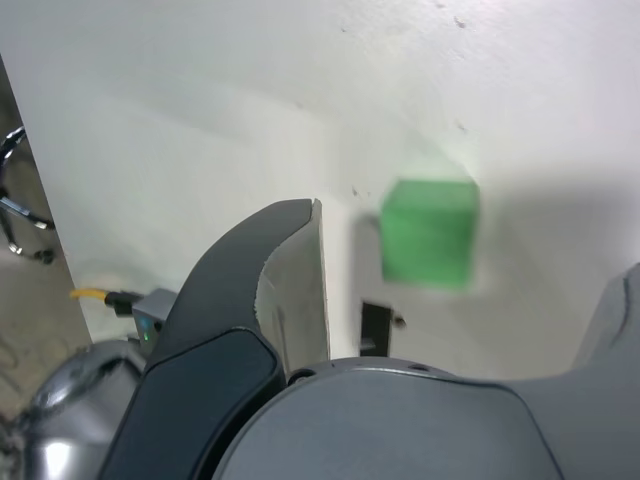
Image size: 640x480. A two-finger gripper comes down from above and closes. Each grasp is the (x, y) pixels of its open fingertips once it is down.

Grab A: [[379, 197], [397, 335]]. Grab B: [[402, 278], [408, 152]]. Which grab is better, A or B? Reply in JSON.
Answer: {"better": "B", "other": "finger_hits_object"}

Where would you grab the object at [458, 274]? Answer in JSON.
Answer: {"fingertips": [[372, 217], [499, 229]]}

